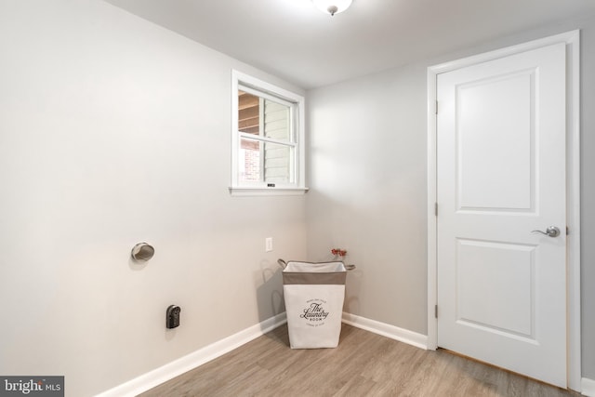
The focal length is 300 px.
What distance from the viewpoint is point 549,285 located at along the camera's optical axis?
1.95 meters

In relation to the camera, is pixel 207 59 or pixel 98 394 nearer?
pixel 98 394

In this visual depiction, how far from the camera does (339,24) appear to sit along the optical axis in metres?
1.91

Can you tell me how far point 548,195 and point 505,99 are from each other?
709mm

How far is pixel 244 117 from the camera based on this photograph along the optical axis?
265 centimetres

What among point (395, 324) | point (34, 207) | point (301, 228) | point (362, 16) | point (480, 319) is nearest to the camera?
point (34, 207)

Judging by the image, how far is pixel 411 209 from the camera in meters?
2.51

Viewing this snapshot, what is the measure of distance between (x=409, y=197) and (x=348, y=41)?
1310 millimetres

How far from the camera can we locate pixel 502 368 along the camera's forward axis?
2.12 metres

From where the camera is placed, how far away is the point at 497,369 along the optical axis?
6.95ft

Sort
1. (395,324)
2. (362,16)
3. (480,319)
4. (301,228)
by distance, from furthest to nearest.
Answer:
(301,228) > (395,324) > (480,319) > (362,16)

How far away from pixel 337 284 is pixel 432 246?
82cm

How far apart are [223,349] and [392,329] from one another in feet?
4.71

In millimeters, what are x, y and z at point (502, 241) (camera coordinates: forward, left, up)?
(2115, -1448, -302)

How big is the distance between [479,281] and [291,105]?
2.29m

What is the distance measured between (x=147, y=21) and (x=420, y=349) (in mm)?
3082

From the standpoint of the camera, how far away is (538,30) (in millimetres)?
1957

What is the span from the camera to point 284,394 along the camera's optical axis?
6.12ft

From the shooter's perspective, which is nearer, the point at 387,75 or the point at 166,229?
the point at 166,229

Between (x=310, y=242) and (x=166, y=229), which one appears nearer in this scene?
(x=166, y=229)

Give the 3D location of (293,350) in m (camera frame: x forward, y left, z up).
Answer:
(2.38, 0.03, -1.21)

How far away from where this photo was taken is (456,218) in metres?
2.30

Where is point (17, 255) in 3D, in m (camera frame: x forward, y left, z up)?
(1.44, 1.35, -0.27)
